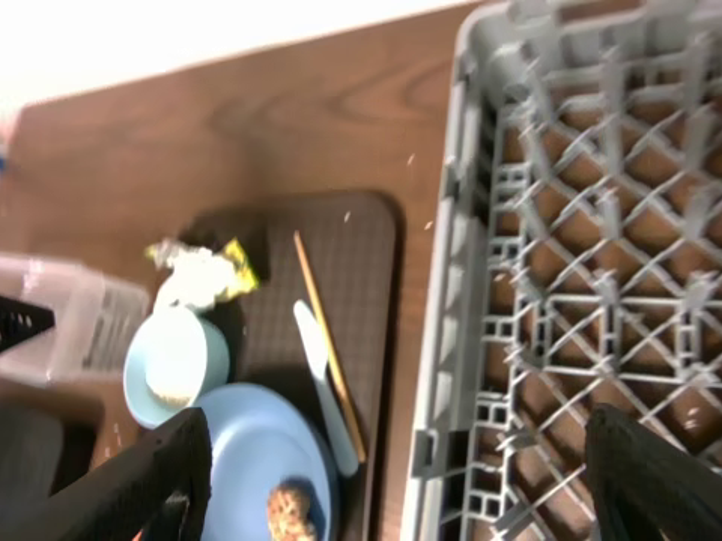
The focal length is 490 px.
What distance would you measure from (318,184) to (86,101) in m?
0.547

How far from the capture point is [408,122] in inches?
19.89

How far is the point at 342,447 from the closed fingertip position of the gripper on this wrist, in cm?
36.6

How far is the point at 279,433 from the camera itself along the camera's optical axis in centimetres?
47.4

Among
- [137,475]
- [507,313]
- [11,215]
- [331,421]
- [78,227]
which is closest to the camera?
[137,475]

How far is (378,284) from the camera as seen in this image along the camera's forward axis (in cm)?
46.6

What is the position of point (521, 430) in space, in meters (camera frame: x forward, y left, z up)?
(0.362, -0.122, -0.122)

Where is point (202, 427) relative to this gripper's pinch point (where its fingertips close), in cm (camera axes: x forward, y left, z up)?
(0.6, 3.9, 0.3)

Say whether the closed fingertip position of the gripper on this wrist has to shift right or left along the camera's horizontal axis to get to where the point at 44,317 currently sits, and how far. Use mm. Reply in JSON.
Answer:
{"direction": "left", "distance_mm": 232}

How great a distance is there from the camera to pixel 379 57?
550mm

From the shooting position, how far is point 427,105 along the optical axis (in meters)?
0.498

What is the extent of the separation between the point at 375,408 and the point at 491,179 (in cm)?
22.7

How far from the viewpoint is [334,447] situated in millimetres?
442

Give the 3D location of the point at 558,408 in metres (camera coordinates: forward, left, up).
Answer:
(0.358, -0.150, -0.104)

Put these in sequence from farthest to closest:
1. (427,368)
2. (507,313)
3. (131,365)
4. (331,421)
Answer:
(131,365) → (331,421) → (507,313) → (427,368)

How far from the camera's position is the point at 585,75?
40.2cm

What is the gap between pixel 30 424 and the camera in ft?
2.188

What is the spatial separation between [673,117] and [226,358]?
0.471m

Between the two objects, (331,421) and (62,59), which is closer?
(331,421)

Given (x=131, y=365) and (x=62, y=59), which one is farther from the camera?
(x=62, y=59)

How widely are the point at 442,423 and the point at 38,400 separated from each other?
2.006 feet

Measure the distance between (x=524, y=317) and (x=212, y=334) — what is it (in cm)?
31.6

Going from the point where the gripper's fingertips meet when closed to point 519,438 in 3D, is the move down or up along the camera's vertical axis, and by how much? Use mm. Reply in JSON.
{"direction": "down", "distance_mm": 92}

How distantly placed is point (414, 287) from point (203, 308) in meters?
0.241

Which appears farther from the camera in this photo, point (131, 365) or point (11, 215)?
point (11, 215)

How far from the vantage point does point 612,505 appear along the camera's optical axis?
0.285 ft

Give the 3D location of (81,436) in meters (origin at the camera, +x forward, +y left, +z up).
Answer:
(0.605, 0.329, -0.197)
